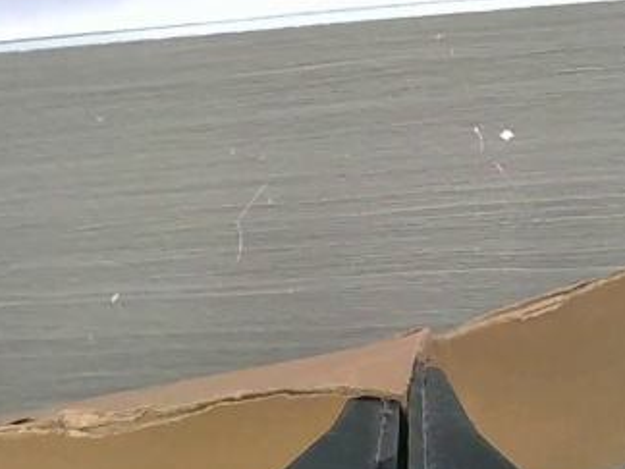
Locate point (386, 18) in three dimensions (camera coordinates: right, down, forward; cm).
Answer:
(5.3, -15.1, 53.8)

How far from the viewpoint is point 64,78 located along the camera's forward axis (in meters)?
0.59

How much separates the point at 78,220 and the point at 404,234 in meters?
0.22

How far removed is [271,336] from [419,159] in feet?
0.47

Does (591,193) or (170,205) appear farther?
(170,205)

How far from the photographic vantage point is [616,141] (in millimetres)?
444

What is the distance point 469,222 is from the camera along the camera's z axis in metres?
0.44

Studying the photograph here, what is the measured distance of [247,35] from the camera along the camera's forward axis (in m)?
0.56

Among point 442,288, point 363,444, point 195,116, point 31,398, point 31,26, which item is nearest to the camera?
point 363,444

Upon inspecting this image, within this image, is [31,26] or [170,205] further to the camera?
[31,26]

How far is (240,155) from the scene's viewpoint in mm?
512

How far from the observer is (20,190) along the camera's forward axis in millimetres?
545

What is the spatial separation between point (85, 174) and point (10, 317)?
10.7cm

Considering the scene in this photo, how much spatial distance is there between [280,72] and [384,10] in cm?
8.7

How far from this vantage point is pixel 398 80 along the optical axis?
510 mm

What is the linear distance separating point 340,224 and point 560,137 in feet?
0.48

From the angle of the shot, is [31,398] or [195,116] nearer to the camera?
[31,398]

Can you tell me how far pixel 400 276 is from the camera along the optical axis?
437 mm

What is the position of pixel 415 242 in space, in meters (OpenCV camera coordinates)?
(0.062, 0.005, 0.445)

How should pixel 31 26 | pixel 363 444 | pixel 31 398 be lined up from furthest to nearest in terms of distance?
1. pixel 31 26
2. pixel 31 398
3. pixel 363 444

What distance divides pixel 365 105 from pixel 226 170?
100 millimetres

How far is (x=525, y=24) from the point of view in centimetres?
50.5

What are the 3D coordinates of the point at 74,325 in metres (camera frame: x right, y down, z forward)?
(-0.143, 0.056, 0.478)
